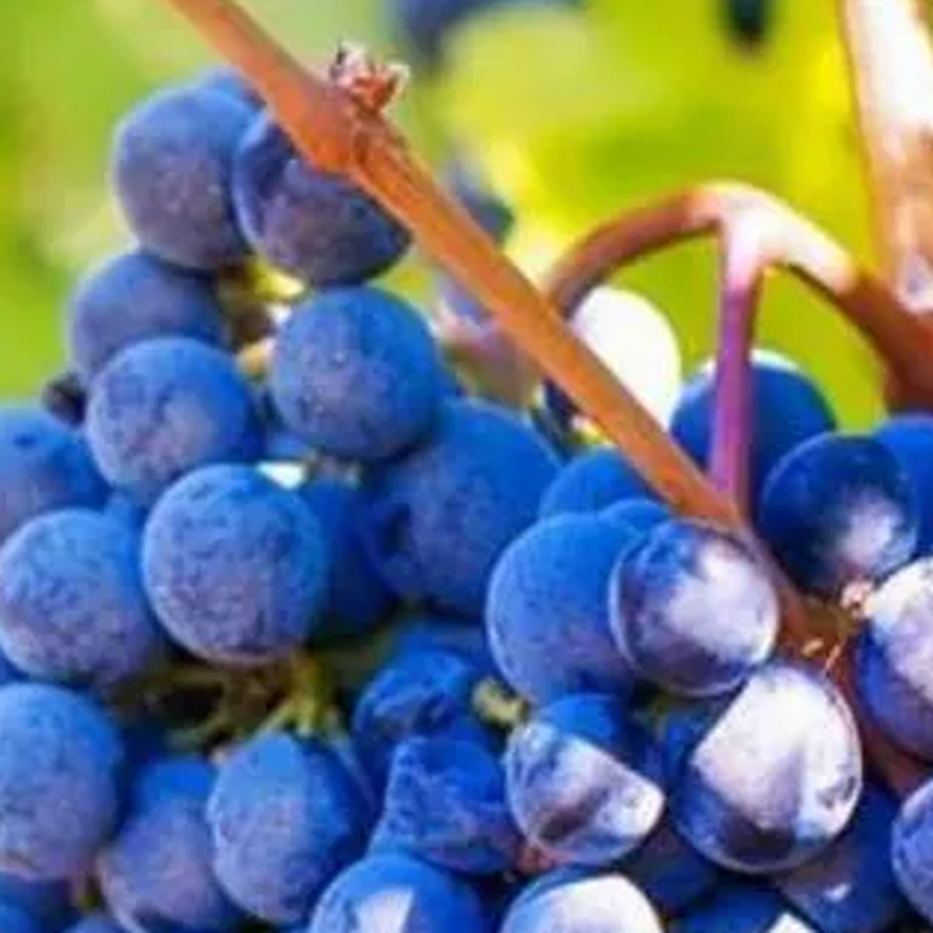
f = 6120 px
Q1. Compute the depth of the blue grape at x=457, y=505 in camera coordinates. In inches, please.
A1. 16.5 in

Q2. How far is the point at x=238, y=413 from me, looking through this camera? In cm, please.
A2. 42.4 cm

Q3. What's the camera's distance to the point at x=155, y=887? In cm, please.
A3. 42.4 cm

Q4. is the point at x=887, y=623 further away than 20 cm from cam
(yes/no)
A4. yes

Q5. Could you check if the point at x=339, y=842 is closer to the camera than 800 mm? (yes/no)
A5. yes

